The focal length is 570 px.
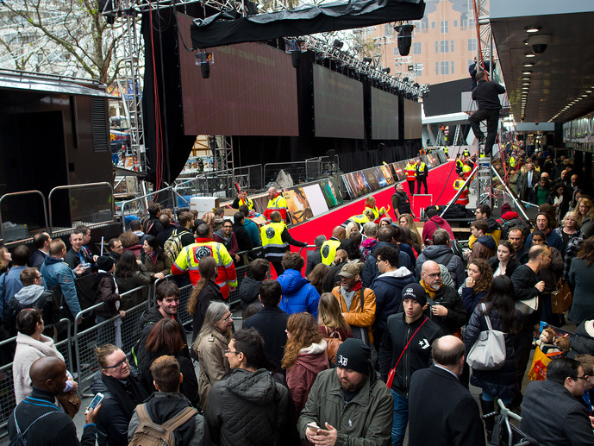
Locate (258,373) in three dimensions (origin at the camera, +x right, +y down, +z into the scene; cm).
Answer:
(-25, 96, 361)

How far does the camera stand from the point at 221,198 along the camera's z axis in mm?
15765

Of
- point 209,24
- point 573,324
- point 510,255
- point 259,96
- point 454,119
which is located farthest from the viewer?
point 454,119

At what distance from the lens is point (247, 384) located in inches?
139

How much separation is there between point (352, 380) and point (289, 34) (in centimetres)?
926

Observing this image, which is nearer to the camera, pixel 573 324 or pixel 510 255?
pixel 510 255

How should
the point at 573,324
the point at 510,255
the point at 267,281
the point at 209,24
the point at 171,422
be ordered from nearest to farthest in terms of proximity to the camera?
the point at 171,422 < the point at 267,281 < the point at 510,255 < the point at 573,324 < the point at 209,24

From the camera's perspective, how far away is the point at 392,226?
7.86 m

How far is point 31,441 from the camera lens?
126 inches

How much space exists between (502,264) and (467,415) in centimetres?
355

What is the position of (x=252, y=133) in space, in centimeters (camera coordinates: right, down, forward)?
(-159, -317, 2012)

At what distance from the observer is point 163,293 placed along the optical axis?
16.8ft

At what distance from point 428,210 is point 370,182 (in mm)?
17035

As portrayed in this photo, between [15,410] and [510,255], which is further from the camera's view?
[510,255]

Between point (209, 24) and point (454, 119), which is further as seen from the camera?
point (454, 119)

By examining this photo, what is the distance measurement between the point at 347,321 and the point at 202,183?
40.3 feet

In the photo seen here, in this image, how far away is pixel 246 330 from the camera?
12.7 ft

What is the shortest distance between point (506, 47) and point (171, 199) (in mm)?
10024

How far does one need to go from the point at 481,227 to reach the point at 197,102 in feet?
34.4

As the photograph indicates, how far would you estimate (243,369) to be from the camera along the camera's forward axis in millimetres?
3694

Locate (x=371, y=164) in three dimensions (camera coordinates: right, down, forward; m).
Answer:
(4.84, -3.84, 37.49)

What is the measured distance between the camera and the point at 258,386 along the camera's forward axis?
3.53 meters

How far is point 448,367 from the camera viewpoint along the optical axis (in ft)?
11.2
